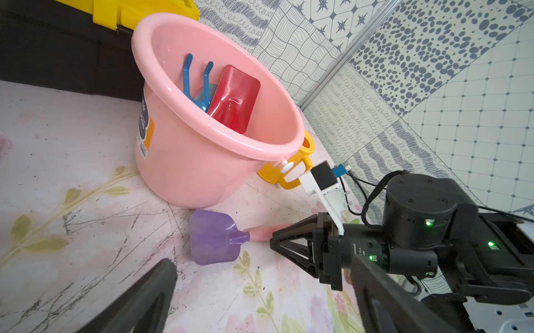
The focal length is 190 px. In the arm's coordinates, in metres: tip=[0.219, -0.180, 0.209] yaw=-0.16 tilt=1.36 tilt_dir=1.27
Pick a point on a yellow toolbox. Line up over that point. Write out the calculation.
Yellow toolbox: at (112, 13)
Spot straight below the gripper: (166, 330)
Error right in the image: about -0.192 m
Error up in the image: about 0.238 m
Image right, in the arm's axes = (cos(yaw), sin(yaw)) = (cos(-0.16), sin(-0.16)) = (0.987, -0.159)
Image up, in the arm's axes = (-sin(yaw), cos(yaw)) = (0.159, 0.987)
Move = error right * image right + error up * image up = -0.192 * (0.987, -0.159) + 0.238 * (0.159, 0.987) = (-0.152, 0.265) m
Goal = tip + move = (0.219, -0.180) + (-0.152, 0.265) = (0.067, 0.085) m
Length of the move = sqrt((-0.152)^2 + 0.265^2) = 0.305 m
Lined up to begin with (within 0.02 m)? 0.305 >= 0.02, so no
